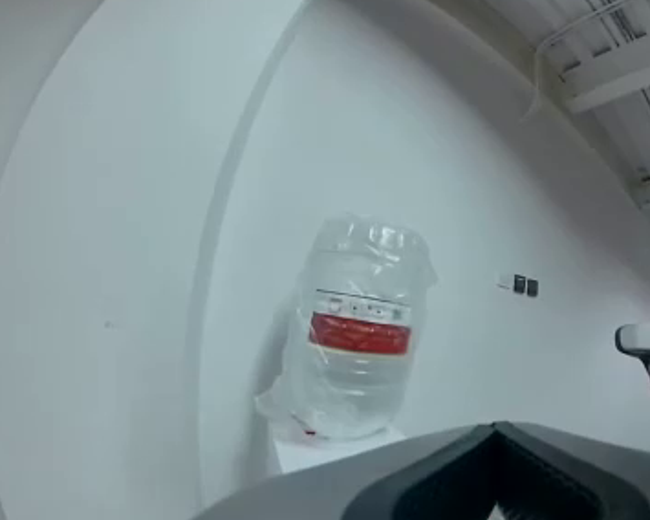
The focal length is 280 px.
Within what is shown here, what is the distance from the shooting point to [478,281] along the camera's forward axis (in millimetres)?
1087

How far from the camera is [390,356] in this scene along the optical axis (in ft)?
1.632

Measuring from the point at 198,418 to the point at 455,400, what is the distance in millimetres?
975

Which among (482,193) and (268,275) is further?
(482,193)

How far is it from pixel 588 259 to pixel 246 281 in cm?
212.0

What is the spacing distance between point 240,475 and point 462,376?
36.84 inches

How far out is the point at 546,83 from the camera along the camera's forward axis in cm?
126.7

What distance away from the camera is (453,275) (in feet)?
3.462

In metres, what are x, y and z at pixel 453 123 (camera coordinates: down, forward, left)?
(-0.655, 1.127, -0.550)

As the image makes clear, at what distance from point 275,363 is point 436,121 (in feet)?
3.810

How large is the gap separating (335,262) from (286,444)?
368mm

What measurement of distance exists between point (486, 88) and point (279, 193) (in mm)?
1243

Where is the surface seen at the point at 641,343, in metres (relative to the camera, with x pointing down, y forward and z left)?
(0.061, 0.112, -0.235)

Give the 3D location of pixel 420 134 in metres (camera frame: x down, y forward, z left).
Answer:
(-0.540, 1.073, -0.370)

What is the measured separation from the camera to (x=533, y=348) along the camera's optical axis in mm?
1142

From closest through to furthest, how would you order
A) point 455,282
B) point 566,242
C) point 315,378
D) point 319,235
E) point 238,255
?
1. point 315,378
2. point 319,235
3. point 238,255
4. point 455,282
5. point 566,242

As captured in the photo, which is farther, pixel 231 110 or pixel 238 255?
pixel 238 255

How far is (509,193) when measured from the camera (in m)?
1.185

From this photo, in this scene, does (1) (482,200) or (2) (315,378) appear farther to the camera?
(1) (482,200)

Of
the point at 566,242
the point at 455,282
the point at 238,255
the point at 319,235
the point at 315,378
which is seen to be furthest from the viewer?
the point at 566,242

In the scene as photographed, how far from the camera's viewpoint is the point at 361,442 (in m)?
0.504

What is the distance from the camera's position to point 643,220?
181.8 cm

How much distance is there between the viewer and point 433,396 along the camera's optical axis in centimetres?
97.9
